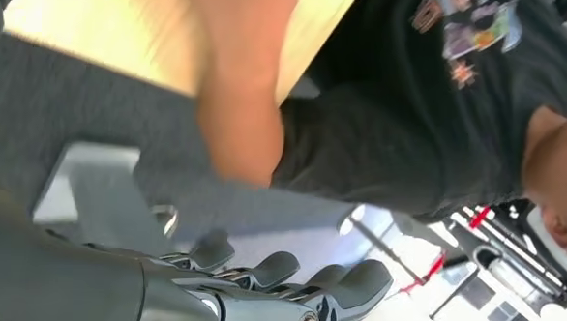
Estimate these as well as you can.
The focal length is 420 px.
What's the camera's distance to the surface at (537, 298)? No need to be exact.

154 cm

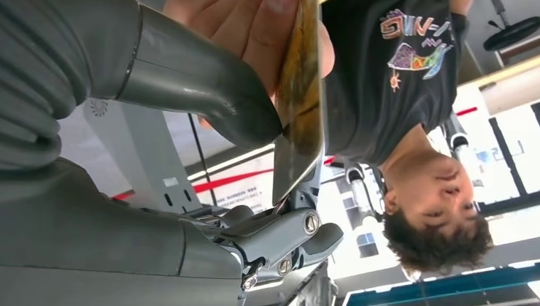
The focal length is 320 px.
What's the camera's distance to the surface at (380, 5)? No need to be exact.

57 cm

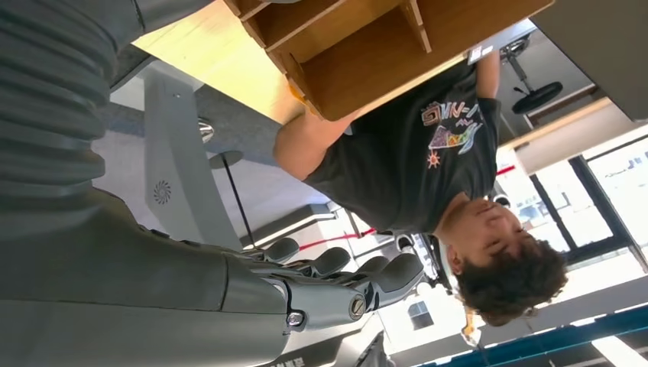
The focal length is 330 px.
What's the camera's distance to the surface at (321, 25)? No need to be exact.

27 cm

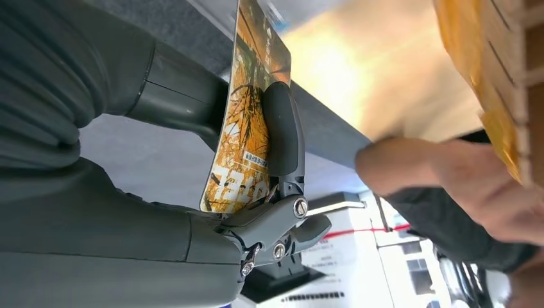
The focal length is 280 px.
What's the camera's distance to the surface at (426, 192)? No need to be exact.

46 cm

